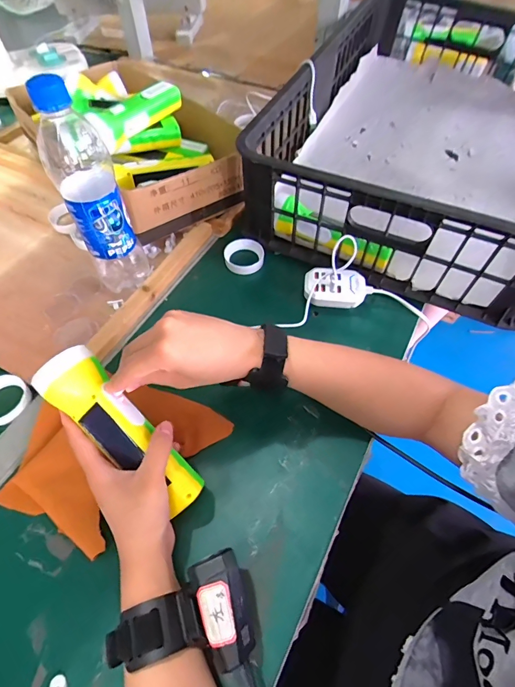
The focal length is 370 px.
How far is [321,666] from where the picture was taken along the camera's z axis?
0.436 metres

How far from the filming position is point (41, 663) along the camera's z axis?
0.289 m

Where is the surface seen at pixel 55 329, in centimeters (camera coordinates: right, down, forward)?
(-24.8, -1.7, 45.5)

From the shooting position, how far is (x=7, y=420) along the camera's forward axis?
40.0 cm

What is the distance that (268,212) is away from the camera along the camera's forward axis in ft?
1.593

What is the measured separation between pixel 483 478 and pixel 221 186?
1.464ft

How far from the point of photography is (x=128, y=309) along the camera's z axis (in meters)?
0.451

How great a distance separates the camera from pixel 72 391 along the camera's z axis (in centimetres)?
31.1

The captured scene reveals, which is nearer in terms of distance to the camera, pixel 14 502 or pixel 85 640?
pixel 85 640

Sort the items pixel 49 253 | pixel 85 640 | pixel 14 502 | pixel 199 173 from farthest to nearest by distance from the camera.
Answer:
pixel 49 253, pixel 199 173, pixel 14 502, pixel 85 640

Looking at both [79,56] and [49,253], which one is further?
[79,56]

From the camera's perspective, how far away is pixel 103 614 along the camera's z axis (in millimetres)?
304

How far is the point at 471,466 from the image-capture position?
0.292m

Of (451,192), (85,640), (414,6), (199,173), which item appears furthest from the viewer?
(414,6)

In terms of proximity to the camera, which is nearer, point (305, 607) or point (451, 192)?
point (305, 607)

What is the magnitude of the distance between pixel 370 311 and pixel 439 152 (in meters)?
0.400

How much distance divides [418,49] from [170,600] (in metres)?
0.983

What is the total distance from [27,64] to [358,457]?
104.1 cm

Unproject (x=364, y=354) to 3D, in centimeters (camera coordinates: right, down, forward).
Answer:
(10.5, 1.0, 36.2)

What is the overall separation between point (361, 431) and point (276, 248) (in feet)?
0.925

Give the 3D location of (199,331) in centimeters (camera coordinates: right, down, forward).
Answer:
(-4.7, -1.0, 30.0)

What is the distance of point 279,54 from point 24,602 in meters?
1.113

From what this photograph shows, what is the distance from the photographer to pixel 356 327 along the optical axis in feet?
1.596
